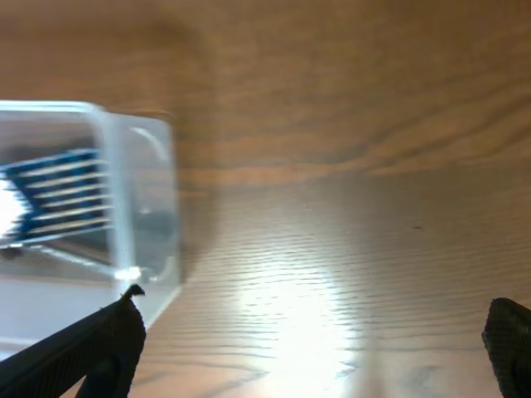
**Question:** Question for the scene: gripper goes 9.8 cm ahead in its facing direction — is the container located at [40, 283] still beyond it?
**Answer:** Yes

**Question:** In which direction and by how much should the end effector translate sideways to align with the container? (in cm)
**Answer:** left 27.8

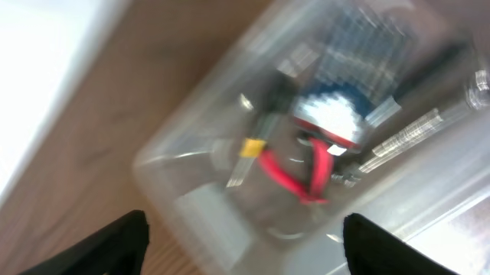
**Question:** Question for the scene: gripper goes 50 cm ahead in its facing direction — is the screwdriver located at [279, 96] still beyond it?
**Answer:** No

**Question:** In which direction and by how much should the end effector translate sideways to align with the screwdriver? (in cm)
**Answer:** right 3.8

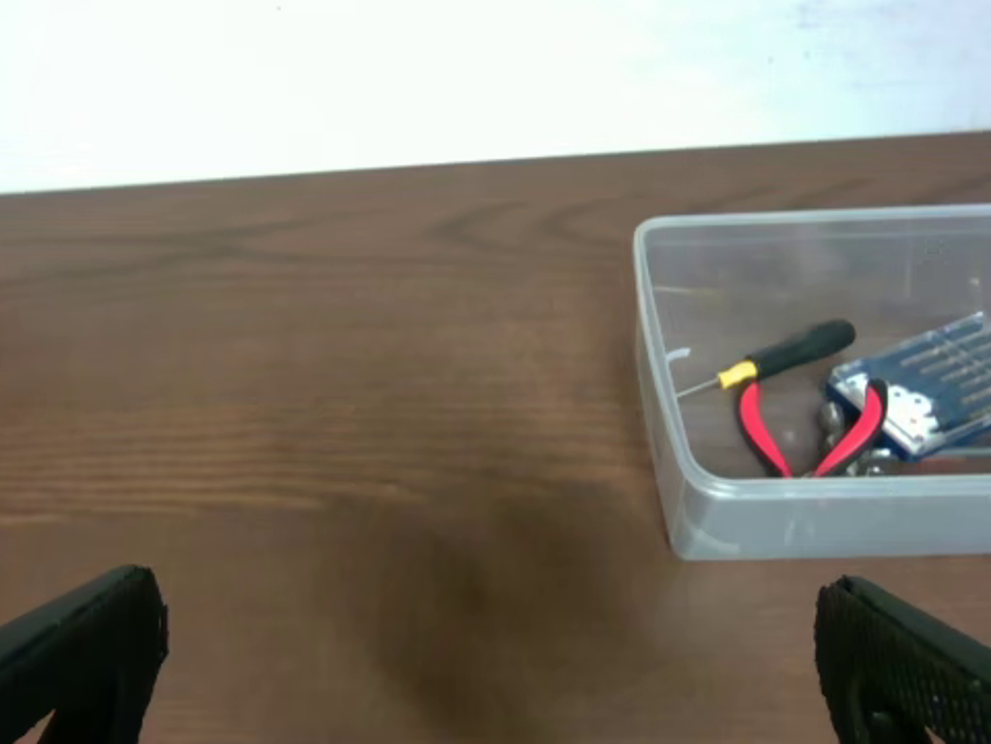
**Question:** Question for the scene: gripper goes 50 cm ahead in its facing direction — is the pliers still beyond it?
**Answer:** No

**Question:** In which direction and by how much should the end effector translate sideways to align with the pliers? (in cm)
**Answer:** right 20.5

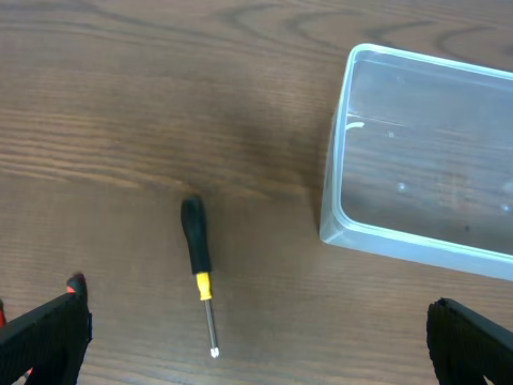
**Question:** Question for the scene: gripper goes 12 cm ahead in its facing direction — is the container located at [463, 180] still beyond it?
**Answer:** Yes

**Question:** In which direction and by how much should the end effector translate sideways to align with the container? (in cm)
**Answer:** right 23.1

